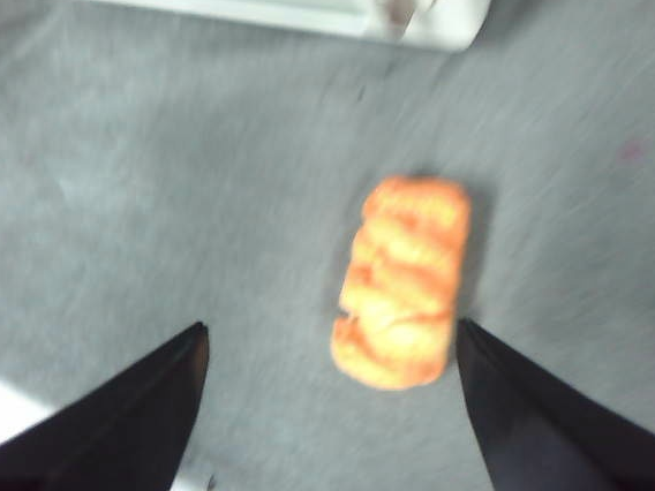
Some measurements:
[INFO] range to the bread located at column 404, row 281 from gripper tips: 5.1 in
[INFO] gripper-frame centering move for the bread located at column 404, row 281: right 1.4 in, then down 1.9 in
